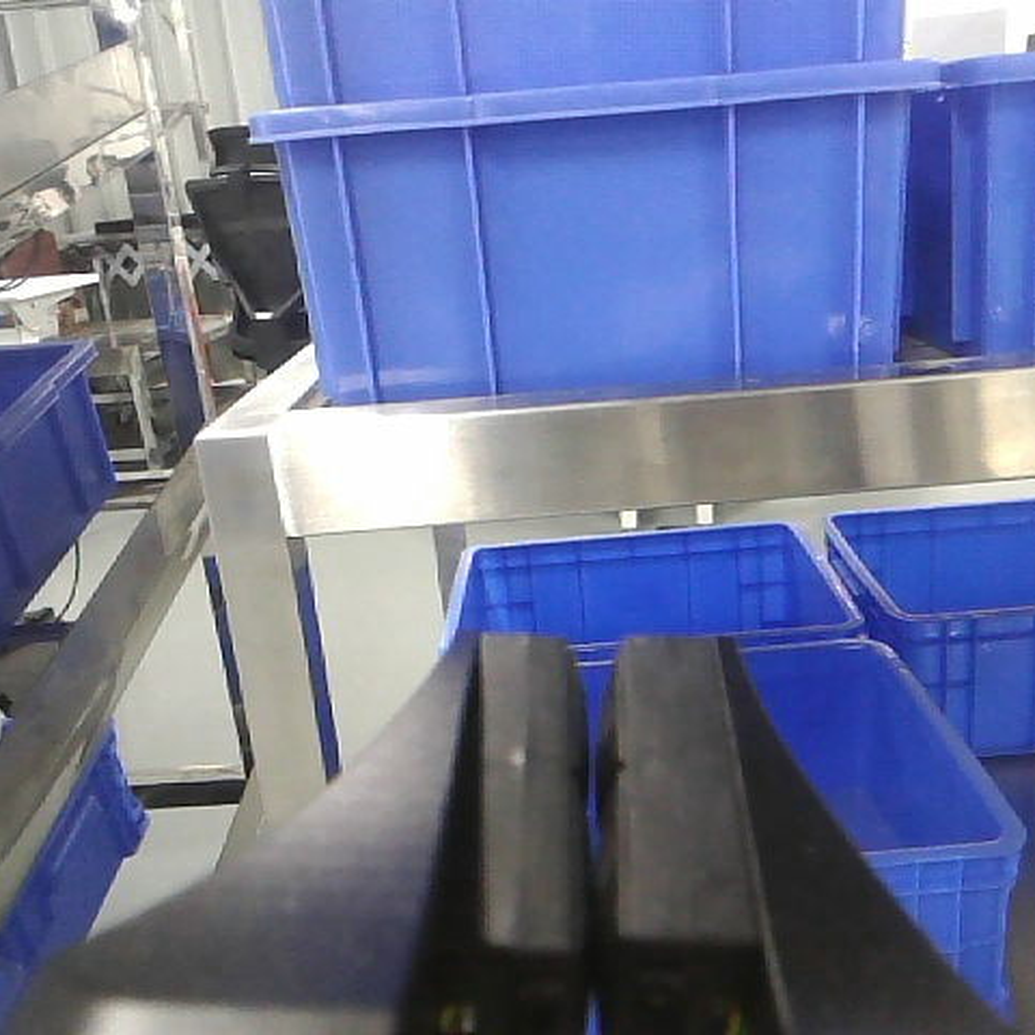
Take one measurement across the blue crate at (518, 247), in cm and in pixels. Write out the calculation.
Real size ≈ 31.6 cm
Opposite edges: (303, 264), (901, 217)
Size in the image = √((901 − 303)² + (264 − 217)²) = 600 px
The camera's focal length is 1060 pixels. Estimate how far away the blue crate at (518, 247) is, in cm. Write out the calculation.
Distance from the camera = focal length × real size / size in the image = 1060 × 31.6 / 600 = 55.8 cm
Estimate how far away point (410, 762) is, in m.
0.089
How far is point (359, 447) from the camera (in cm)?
53.6
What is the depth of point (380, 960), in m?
0.061
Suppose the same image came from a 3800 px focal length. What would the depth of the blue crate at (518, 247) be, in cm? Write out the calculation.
Distance from the camera = focal length × real size / size in the image = 3800 × 31.6 / 600 = 200.1 cm
